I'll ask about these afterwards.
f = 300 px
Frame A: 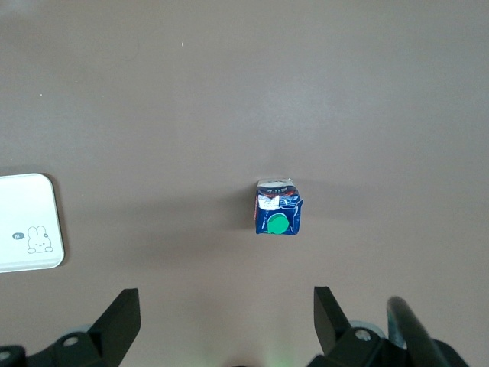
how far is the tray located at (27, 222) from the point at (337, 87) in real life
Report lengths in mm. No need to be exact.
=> The real-world distance between the point at (337, 87) and the tray located at (27, 222) is approximately 755 millimetres.
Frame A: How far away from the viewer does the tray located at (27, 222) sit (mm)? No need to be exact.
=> The range from the camera to the tray located at (27, 222) is 668 millimetres.
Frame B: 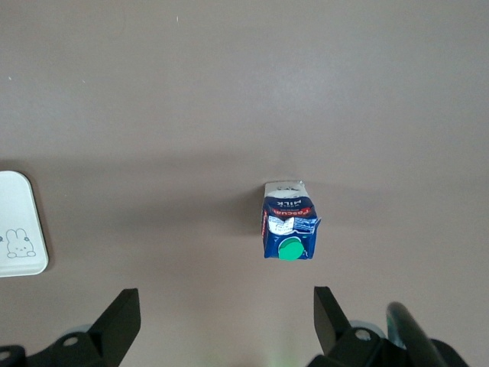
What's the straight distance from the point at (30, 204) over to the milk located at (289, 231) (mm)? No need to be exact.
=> The distance separating the point at (30, 204) and the milk located at (289, 231) is roughly 528 millimetres.
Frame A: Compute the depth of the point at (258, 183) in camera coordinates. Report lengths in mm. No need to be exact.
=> The point at (258, 183) lies at roughly 653 millimetres from the camera.
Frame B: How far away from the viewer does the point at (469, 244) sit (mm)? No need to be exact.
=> The point at (469, 244) has a depth from the camera of 597 millimetres.
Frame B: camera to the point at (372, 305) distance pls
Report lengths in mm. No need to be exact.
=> Seen from the camera, the point at (372, 305) lies at a depth of 632 millimetres.
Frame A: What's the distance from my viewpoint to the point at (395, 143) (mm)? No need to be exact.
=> The point at (395, 143) is at a depth of 641 millimetres.
